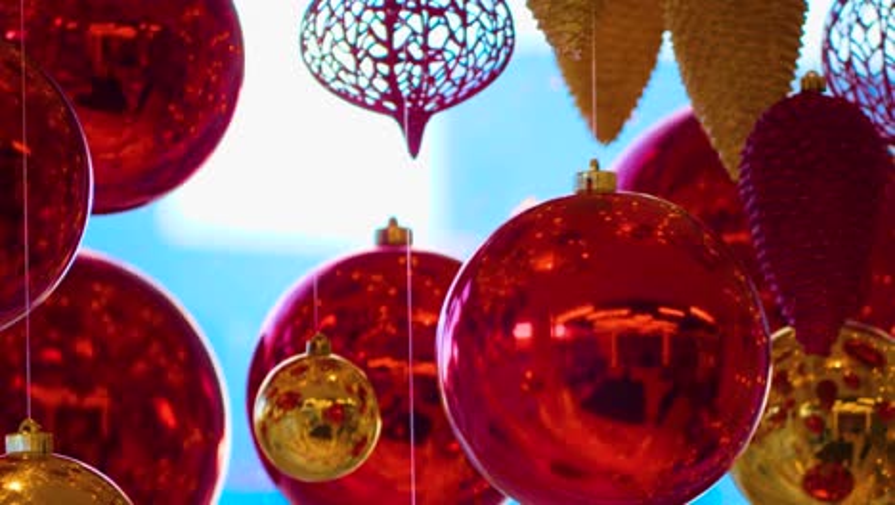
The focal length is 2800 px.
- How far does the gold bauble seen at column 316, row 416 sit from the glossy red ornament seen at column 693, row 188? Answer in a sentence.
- The actual distance between the glossy red ornament seen at column 693, row 188 and the gold bauble seen at column 316, row 416 is close to 0.9ft.
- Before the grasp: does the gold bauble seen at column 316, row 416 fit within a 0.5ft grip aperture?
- yes
